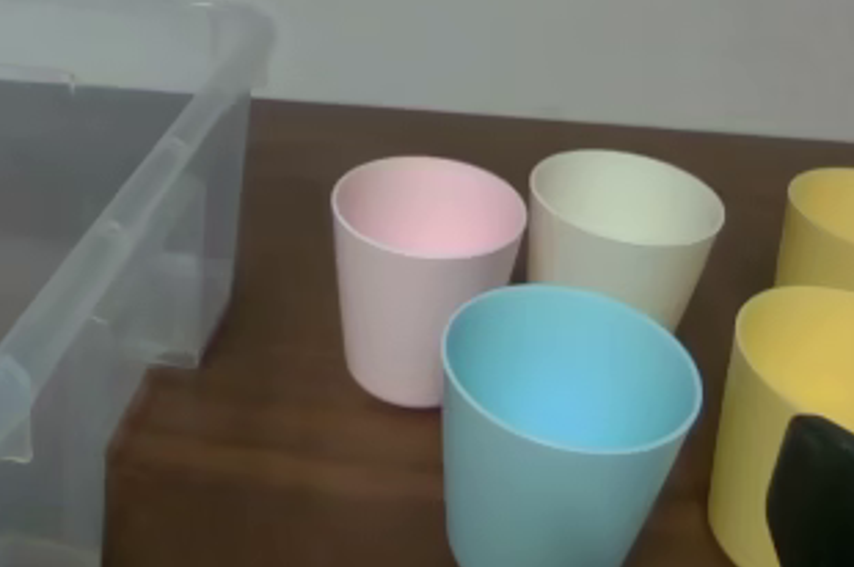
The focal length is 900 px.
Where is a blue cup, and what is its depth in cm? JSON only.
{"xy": [568, 370], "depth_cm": 31.1}
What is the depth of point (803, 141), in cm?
60.8
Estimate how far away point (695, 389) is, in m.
0.27
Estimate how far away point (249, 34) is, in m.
0.35
